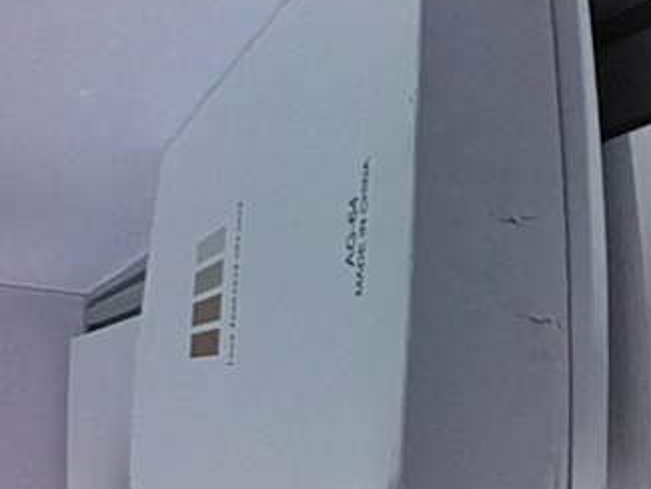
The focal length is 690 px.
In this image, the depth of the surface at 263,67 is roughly 19.8 cm.
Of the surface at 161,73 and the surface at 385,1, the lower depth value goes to the surface at 385,1.
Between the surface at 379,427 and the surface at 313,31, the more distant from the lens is the surface at 313,31.
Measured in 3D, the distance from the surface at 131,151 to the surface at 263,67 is 14.0 cm.
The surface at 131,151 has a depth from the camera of 31.7 cm.
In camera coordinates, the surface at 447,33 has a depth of 12.1 cm.
